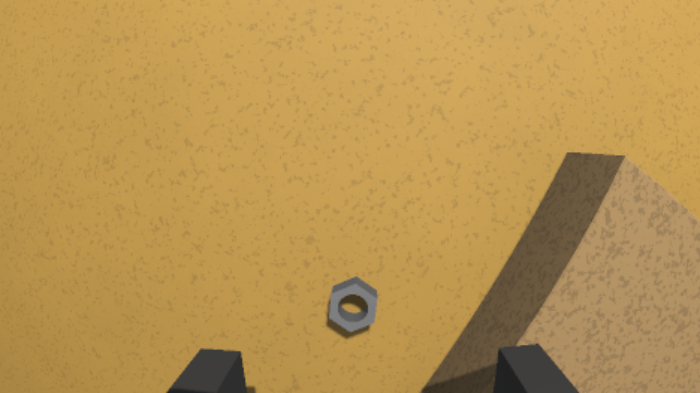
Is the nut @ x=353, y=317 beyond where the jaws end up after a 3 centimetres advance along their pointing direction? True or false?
true
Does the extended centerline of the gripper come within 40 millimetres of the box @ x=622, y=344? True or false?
false
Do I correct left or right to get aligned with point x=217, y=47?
left
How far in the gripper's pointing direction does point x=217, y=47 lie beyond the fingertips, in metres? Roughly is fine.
approx. 0.06 metres
